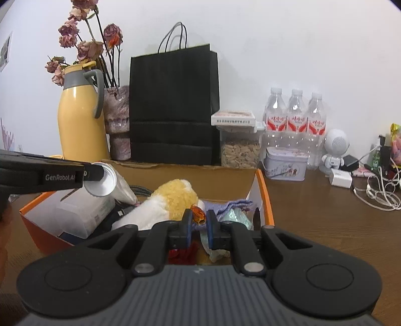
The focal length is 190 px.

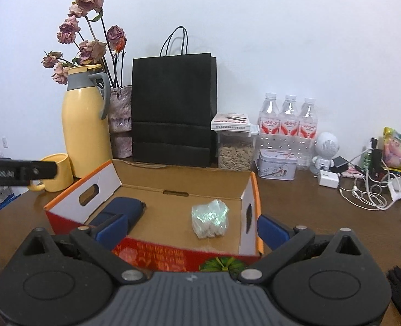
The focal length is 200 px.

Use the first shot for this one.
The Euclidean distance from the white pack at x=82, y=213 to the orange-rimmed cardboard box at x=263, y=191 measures 24.1 cm.
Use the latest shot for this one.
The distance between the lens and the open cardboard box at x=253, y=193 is 34.3 cm.
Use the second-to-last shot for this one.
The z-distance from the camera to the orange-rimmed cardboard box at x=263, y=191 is 23.7 cm.
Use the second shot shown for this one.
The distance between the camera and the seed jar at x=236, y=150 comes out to 55.6 cm.
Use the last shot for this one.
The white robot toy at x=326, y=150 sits 54.2 cm from the camera.
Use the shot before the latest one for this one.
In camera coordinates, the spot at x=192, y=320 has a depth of 3.4 cm.
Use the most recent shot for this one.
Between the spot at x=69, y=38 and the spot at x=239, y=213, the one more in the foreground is the spot at x=239, y=213.
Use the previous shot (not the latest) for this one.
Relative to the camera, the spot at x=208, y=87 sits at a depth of 42.2 cm.
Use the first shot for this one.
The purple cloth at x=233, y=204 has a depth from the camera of 22.7 cm.
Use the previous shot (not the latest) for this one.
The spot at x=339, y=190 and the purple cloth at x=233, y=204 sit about 33.2 cm from each other.
